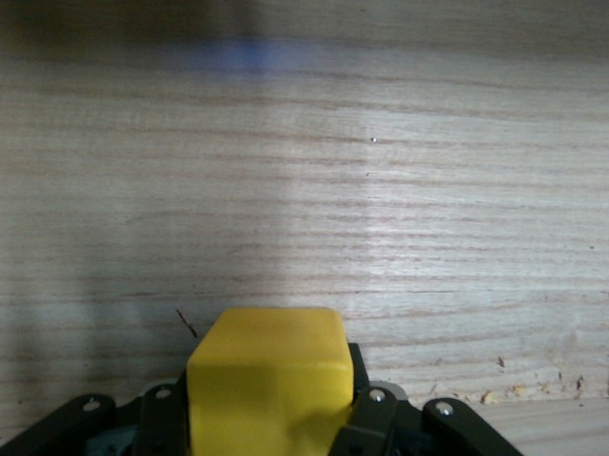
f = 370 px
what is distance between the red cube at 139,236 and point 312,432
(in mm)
I can't spot any red cube.

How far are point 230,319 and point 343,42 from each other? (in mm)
Roughly 117 mm in a straight line.

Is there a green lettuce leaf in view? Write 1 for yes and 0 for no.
0

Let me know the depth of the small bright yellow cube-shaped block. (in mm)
About 108 mm.

